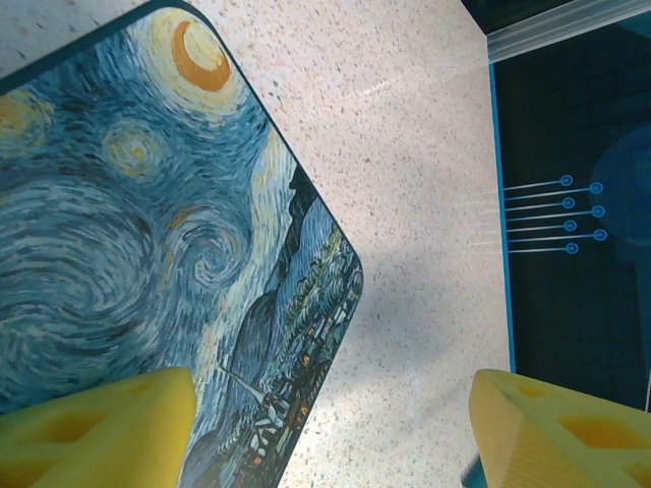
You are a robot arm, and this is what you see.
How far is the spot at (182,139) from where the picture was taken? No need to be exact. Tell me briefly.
Somewhere near 11 centimetres.
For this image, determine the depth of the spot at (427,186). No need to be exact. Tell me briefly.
Approximately 42 centimetres.
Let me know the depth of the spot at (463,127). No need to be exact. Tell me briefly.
Close to 52 centimetres.
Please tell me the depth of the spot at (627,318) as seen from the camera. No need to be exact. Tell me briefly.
Maybe 58 centimetres.
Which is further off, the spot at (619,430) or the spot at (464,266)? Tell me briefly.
Farther: the spot at (464,266)
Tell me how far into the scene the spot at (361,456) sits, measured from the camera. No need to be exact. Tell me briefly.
It's roughly 29 centimetres from the lens.
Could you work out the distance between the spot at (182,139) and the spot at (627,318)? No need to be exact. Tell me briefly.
Somewhere around 70 centimetres.
